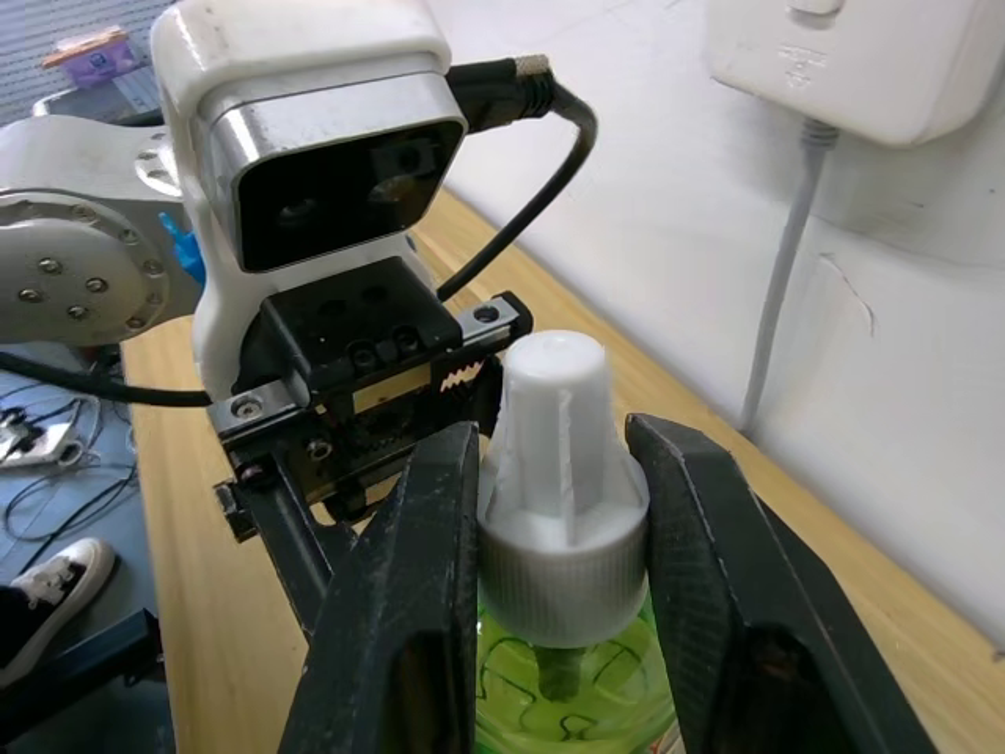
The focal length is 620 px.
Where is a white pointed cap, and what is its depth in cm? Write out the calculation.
Position in the image: (562, 495)
Edges: (562, 332), (562, 646)
Apparent span = 646 - 332 = 314 px
True span ≈ 4.4 cm
Distance = focal length * true span / apparent span = 620 * 4.4 / 314 = 8.7 cm
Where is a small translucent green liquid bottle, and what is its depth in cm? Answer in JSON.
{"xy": [608, 706], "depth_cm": 9.7}
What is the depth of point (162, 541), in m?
0.300
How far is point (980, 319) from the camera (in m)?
0.195
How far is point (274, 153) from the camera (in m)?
0.092
